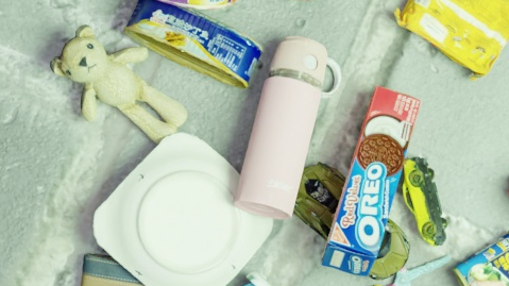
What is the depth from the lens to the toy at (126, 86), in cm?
107.6
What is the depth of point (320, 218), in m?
1.072
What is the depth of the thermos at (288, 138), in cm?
107.8
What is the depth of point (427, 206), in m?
1.089
